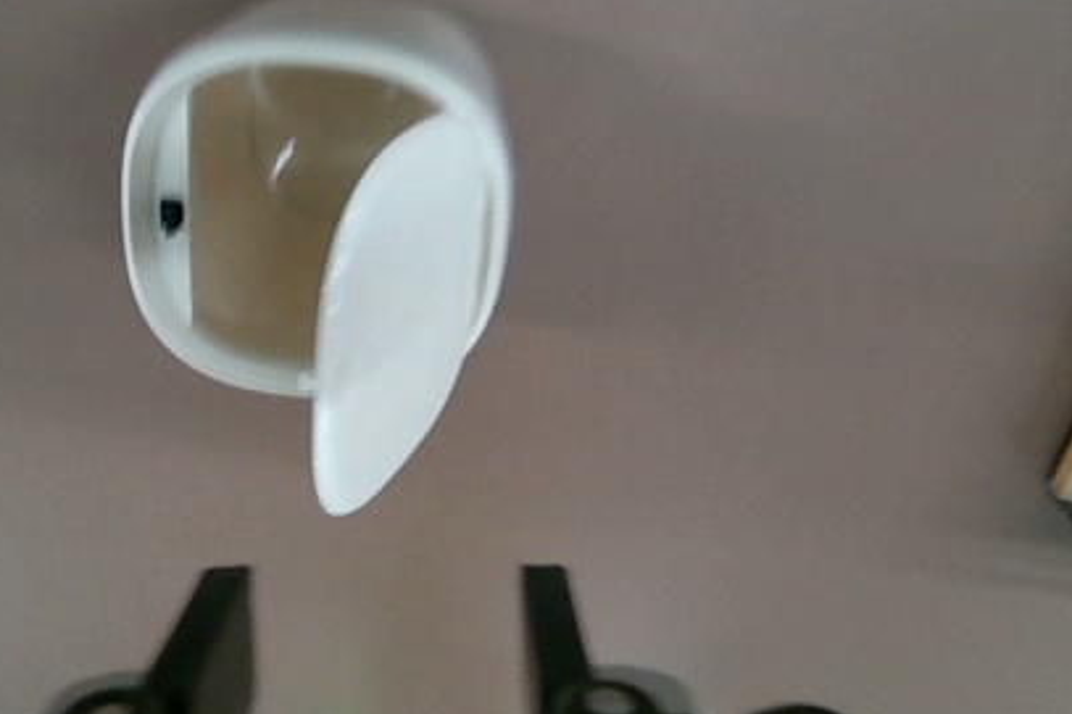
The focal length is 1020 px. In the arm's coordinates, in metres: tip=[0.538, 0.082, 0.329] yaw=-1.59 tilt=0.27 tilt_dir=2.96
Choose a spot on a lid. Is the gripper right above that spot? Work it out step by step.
Lid: at (401, 299)
Going straight down, the gripper lands at: (454, 179)
Error right in the image ≈ -0.015 m
Error up in the image ≈ -0.025 m
Image right, in the arm's axes = (cos(yaw), sin(yaw)) = (cos(-1.59), sin(-1.59)) = (-0.019, -1.000)
Image up, in the arm's axes = (-sin(yaw), cos(yaw)) = (1.000, -0.019)
Move = error right × image right + error up × image up = -0.015 × (-0.019, -1.000) + (-0.025) × (1.000, -0.019) = (-0.025, 0.015) m
New position = tip + move = (0.538, 0.082) + (-0.025, 0.015) = (0.513, 0.097) m
Length of the move = √((-0.025)² + 0.015²) = 0.029 m
Lined up (within 0.02 m)? 0.029 ≥ 0.02, so no
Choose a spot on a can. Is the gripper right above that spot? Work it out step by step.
Can: at (309, 196)
Going straight down, the gripper lands at: (454, 179)
Error right in the image ≈ -0.073 m
Error up in the image ≈ -0.049 m
Image right, in the arm's axes = (cos(yaw), sin(yaw)) = (cos(-1.59), sin(-1.59)) = (-0.019, -1.000)
Image up, in the arm's axes = (-sin(yaw), cos(yaw)) = (1.000, -0.019)
Move = error right × image right + error up × image up = -0.073 × (-0.019, -1.000) + (-0.049) × (1.000, -0.019) = (-0.048, 0.074) m
New position = tip + move = (0.538, 0.082) + (-0.048, 0.074) = (0.490, 0.156) m
Length of the move = √((-0.048)² + 0.074²) = 0.088 m
Lined up (within 0.02 m)? 0.088 ≥ 0.02, so no
